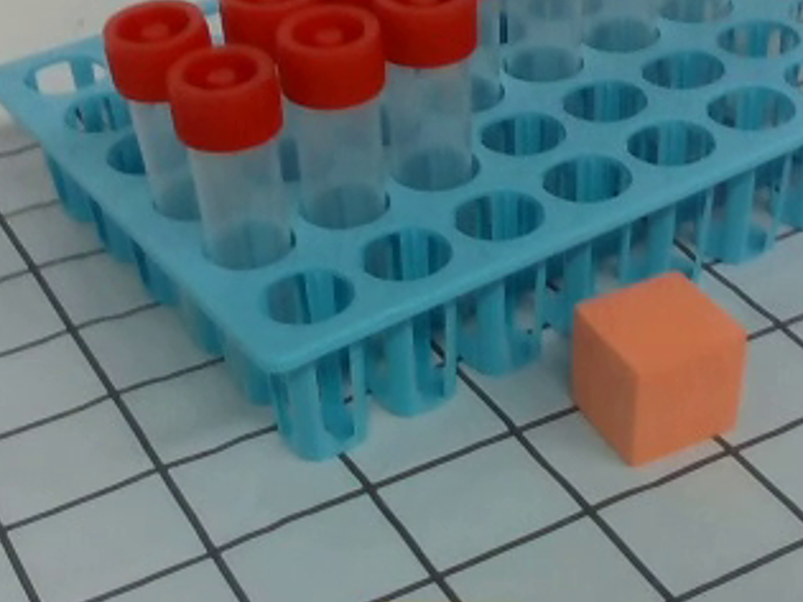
If the cap near x=151, y=34 were pushed straight away from the small orange cube near x=661, y=358, which way would it move from the camera's view, right or left? Left
If the arms must not cross, with one working from the image's left and the other from its right, which object goes to the left arm, the cap near x=151, y=34 or the small orange cube near x=661, y=358? The cap
Which is nearer to bumping into the bottom border of the picture: the small orange cube near x=661, y=358 or the cap near x=151, y=34? The small orange cube
